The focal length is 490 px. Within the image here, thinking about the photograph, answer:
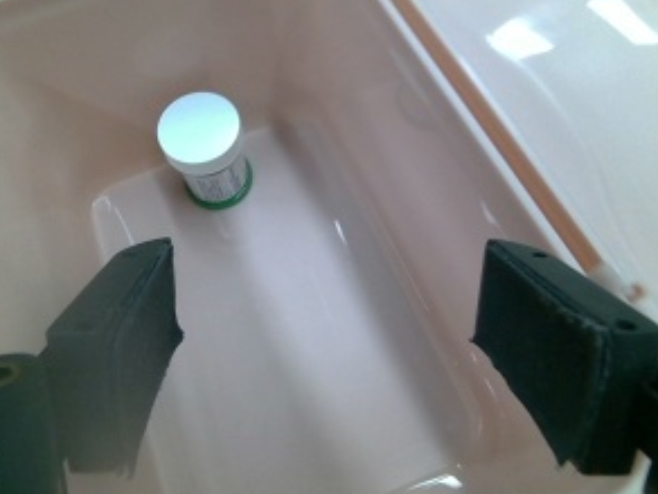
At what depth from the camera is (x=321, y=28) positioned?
0.764 ft

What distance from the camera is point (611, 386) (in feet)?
0.241

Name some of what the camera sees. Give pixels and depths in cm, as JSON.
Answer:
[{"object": "box", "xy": [12, 73], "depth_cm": 18.9}]

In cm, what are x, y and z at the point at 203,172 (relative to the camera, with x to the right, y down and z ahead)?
(-6.0, -3.6, 23.0)

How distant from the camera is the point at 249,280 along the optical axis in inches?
10.24

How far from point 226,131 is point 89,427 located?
0.583 ft

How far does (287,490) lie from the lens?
0.223 meters

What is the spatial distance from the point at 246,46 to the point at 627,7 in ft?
0.841

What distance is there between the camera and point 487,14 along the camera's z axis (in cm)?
33.3

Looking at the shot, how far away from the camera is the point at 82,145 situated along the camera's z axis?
0.240 metres

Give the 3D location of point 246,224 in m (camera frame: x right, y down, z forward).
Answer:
(-0.046, -0.013, 0.271)

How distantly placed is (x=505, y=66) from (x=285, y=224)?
175 mm

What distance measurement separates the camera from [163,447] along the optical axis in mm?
230

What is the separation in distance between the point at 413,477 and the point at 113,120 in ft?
0.735

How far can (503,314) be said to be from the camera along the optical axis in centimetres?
9.5

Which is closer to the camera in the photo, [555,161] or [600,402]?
[600,402]

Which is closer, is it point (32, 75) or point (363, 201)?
point (32, 75)
